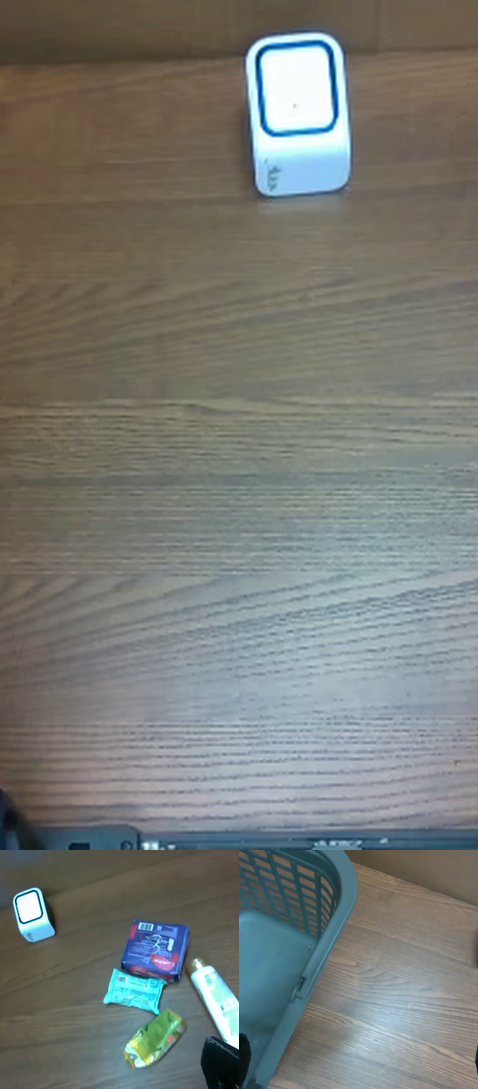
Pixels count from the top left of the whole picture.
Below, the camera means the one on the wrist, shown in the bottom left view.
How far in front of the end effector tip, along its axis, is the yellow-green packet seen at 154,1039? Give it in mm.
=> 248 millimetres.
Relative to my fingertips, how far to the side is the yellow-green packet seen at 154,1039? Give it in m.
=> 0.111 metres right.
